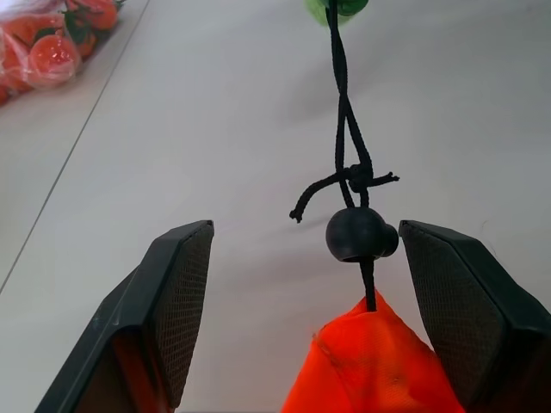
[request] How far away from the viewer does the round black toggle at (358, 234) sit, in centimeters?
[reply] About 9 centimeters
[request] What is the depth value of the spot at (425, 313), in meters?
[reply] About 0.09 meters
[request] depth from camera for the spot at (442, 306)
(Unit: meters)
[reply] About 0.08 meters
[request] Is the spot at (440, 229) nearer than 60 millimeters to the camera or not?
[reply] No
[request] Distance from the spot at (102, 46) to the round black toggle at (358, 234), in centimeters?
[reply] About 39 centimeters
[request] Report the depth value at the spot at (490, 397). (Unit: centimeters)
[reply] About 6 centimeters
